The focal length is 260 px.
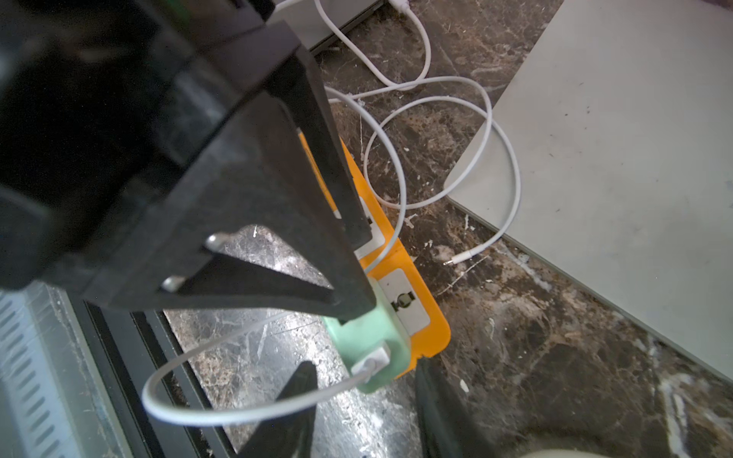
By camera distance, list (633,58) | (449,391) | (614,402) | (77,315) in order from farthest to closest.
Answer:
(77,315) > (633,58) > (614,402) > (449,391)

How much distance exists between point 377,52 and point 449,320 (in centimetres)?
21.3

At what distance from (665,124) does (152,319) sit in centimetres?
38.2

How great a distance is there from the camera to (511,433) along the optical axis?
15.2cm

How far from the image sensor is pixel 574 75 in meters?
0.18

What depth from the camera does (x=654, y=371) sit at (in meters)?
0.15

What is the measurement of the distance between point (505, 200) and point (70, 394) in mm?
339

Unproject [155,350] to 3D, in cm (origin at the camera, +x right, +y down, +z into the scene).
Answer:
(-15.7, 8.6, 19.2)

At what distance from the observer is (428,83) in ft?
0.69

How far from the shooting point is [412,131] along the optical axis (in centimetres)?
20.4

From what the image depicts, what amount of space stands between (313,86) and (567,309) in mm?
189

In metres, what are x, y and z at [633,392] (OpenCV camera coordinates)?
(0.156, 0.090, 0.149)

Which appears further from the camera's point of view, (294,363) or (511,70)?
(511,70)

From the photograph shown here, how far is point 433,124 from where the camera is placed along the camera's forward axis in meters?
0.20

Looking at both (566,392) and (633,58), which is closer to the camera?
(566,392)

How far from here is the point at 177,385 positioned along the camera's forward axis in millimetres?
185

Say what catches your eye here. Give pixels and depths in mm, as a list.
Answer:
- silver laptop (614, 138): 167 mm
- marble (515, 317): 165 mm

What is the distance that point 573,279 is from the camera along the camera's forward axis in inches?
6.14
